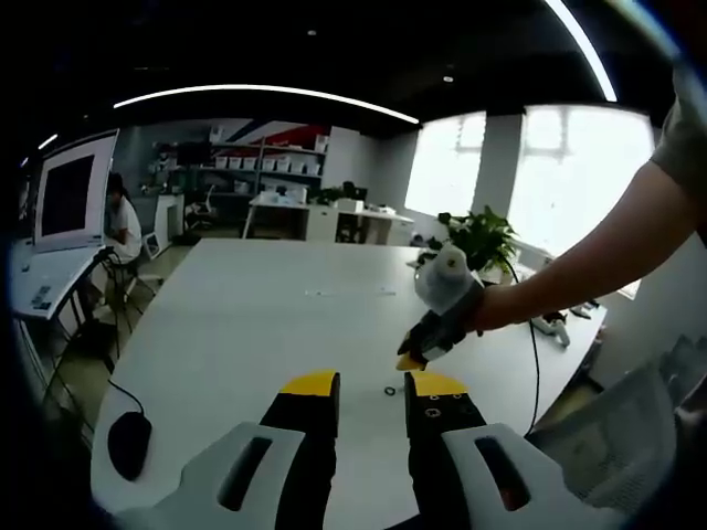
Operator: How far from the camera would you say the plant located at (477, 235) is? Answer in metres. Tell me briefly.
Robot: Depth: 0.94 meters.
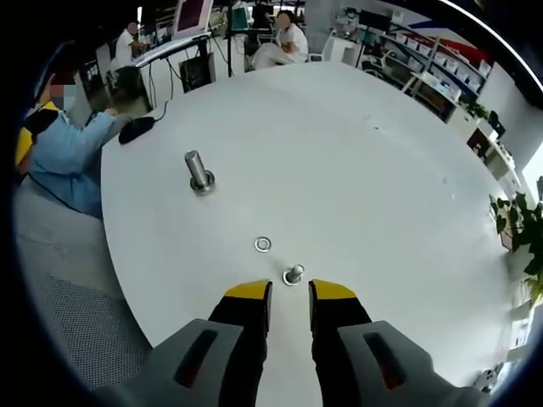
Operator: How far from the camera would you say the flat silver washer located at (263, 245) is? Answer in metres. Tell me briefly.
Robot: Depth: 0.21 meters.
